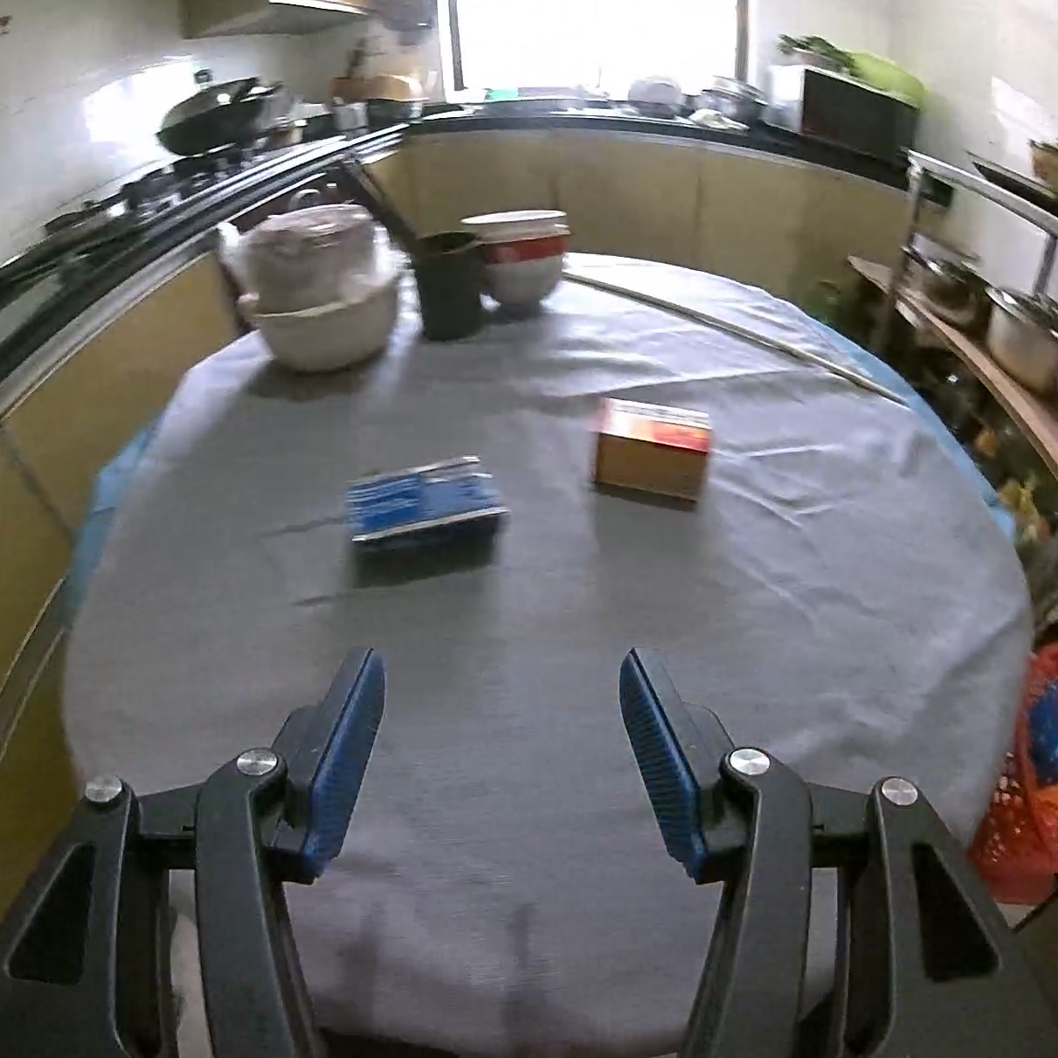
- Which direction, right or left, gets the black cup over to the cardboard box at x=652, y=448?
- Right
- In the image, is the cardboard box at x=652, y=448 up or down from the black cup?
- Down
- Would the robot find the cardboard box at x=652, y=448 too wide for its fingers, which open to 5 cm?
- Yes
